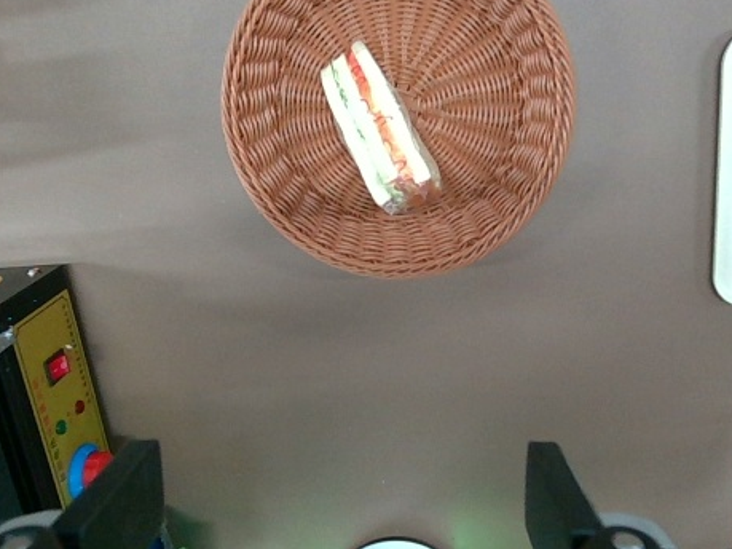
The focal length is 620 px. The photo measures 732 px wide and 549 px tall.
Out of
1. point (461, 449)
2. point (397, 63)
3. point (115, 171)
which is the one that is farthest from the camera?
point (461, 449)

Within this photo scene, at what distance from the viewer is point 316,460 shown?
69.1 cm

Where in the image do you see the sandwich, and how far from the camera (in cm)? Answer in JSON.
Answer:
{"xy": [380, 128], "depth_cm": 47.9}

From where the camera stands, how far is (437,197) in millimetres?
576

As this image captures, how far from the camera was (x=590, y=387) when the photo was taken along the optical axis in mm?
639

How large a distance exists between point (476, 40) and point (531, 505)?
46.5 centimetres

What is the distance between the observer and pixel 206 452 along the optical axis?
69.6 centimetres

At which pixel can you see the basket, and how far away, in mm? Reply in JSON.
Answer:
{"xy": [501, 181], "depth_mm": 549}

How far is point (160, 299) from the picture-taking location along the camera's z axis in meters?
0.635

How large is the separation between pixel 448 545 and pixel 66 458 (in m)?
0.420

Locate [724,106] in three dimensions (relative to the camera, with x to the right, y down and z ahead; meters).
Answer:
(0.322, -0.151, 0.532)

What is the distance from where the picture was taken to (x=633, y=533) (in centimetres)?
10.4

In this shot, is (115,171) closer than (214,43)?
No

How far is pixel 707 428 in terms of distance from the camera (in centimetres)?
64.6

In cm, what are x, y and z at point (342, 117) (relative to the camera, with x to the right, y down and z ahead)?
(-1.9, -12.7, 49.8)

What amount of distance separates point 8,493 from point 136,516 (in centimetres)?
49.5

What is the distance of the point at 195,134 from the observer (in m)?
0.576

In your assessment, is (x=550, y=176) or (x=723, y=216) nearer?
(x=550, y=176)

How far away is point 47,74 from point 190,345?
0.289 metres
